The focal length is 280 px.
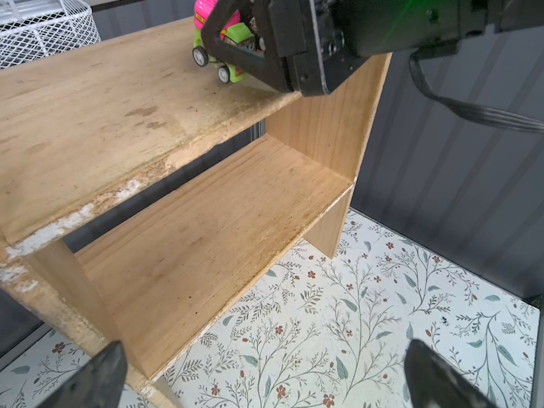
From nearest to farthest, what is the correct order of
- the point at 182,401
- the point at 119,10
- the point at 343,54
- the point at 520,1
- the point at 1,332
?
the point at 520,1
the point at 343,54
the point at 119,10
the point at 182,401
the point at 1,332

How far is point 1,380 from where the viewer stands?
18.14 inches

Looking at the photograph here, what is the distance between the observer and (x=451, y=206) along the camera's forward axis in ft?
1.954

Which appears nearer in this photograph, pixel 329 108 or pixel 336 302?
pixel 329 108

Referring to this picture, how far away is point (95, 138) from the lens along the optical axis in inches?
6.76

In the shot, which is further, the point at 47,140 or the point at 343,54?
the point at 47,140

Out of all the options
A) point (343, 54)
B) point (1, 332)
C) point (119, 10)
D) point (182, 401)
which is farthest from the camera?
point (1, 332)

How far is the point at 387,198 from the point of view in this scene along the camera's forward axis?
27.12 inches

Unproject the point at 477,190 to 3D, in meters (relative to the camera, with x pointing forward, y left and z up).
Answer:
(0.544, -0.390, 0.025)

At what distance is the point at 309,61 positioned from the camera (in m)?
0.120

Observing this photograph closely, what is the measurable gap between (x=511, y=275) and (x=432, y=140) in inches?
12.76

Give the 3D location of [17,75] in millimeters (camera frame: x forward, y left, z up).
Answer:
(226, 213, 101)

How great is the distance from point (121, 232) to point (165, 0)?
362mm

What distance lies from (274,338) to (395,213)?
40.7 centimetres

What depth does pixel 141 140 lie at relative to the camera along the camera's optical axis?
0.171m

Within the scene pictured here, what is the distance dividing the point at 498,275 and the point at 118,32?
84.7cm

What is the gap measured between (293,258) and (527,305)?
0.454 m

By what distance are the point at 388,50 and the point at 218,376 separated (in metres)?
0.499

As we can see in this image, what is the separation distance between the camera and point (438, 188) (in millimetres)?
593

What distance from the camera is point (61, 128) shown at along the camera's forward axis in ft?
0.581

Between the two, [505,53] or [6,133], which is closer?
[6,133]

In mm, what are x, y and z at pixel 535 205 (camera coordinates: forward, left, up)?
(497, -455, -1)

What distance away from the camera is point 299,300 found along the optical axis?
21.99 inches
